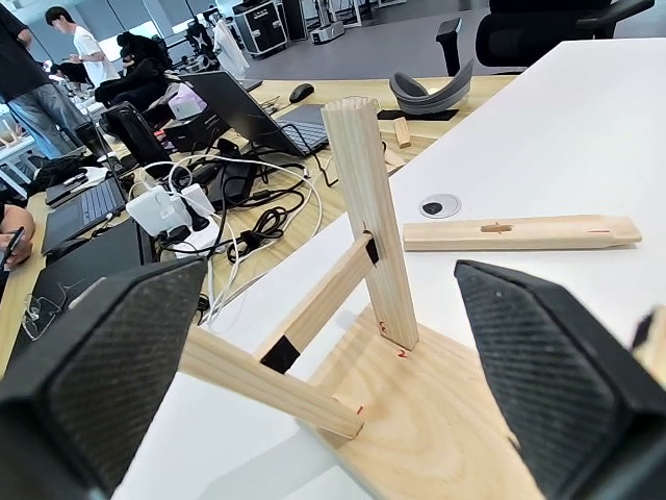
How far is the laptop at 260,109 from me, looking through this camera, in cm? Approx. 66.1 cm.
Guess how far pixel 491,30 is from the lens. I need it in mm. Approx. 1320 mm.
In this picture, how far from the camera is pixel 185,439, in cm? Approx. 33.2 cm.
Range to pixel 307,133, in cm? Approx. 82.3 cm.
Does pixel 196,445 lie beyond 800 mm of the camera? Nope.
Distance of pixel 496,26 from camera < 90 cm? Nope.
